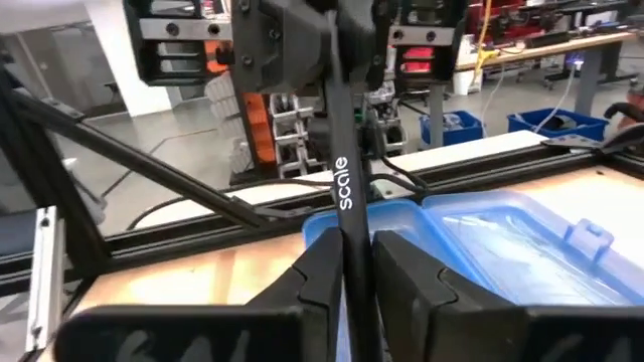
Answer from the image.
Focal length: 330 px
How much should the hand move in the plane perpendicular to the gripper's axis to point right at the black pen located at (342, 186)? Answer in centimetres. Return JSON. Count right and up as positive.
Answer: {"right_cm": -0.5, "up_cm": 1.9}
